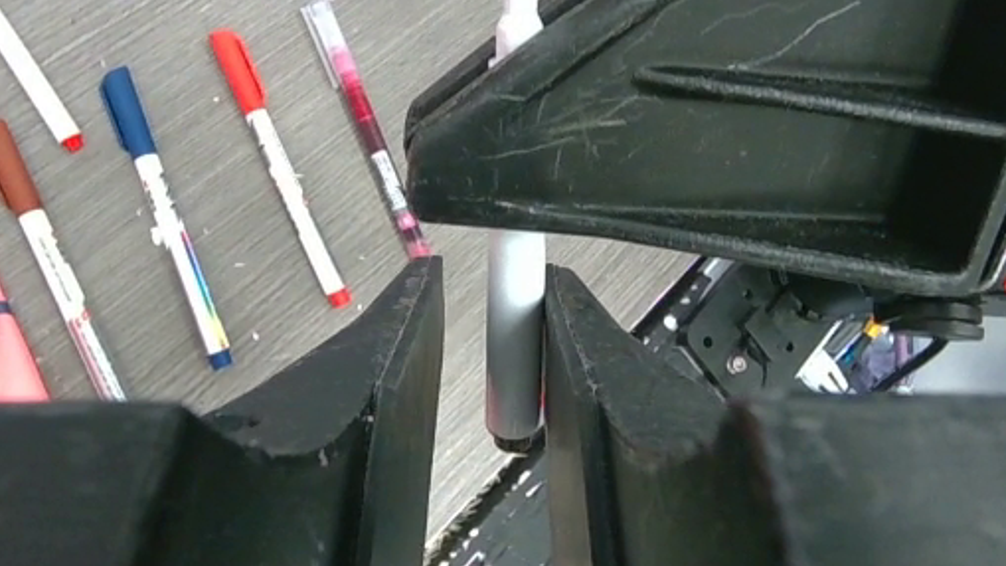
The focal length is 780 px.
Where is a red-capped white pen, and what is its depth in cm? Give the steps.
Position in the image: (228, 46)
Opposite edges: (221, 31), (345, 303)
Size in pixels = √((345 - 221)² + (303 - 31)²) = 299 px
Real size ≈ 14.1 cm
Distance = focal length · real size / size in pixels = 780 · 14.1 / 299 = 36.8 cm
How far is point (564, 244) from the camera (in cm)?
42.1
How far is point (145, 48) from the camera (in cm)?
35.9
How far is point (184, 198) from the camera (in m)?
0.353
